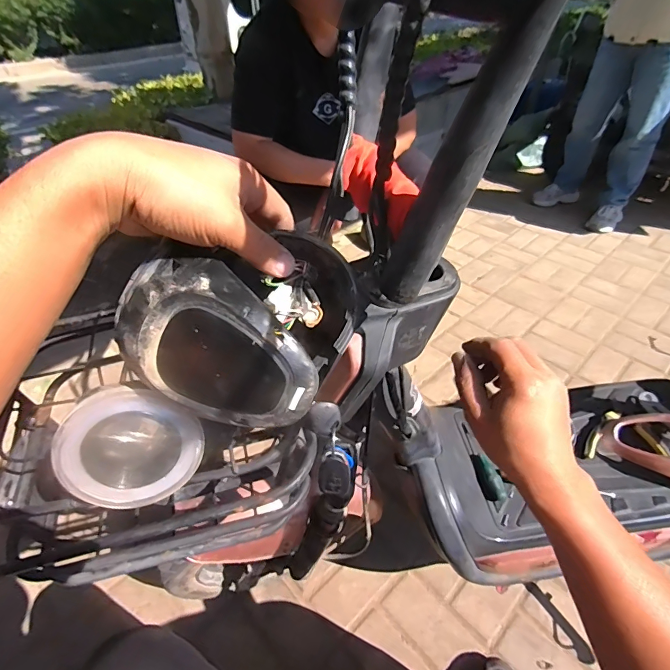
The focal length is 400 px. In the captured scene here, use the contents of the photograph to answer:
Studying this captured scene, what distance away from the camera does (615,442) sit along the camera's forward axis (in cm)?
66.3

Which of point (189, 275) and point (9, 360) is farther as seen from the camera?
point (189, 275)

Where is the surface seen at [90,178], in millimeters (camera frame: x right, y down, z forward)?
(-120, -77, 197)

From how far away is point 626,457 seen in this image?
650 millimetres

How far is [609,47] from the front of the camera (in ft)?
5.041

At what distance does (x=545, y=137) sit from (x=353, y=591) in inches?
94.95

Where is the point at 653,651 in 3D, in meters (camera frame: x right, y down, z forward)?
(0.206, 0.205, 0.260)

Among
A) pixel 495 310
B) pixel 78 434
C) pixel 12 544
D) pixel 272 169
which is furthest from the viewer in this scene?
pixel 495 310

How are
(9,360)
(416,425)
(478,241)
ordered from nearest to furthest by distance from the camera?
(9,360) < (416,425) < (478,241)

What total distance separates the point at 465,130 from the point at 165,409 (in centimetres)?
27.0

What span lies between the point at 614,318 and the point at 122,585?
160.7cm

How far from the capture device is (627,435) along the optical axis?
26.62 inches

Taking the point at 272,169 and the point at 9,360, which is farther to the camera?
the point at 272,169

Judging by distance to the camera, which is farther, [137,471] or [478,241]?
[478,241]

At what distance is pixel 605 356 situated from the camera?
1.246 m

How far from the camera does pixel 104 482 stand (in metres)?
0.296

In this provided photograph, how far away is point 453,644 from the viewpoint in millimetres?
751

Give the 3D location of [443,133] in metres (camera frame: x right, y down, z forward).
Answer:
(0.635, -1.172, 2.340)

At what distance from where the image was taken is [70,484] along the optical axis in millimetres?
287

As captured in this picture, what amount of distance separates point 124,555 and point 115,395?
6.73 inches

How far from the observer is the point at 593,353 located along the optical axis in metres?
1.269

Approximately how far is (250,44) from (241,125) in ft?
0.610

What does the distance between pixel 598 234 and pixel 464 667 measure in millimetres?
1731
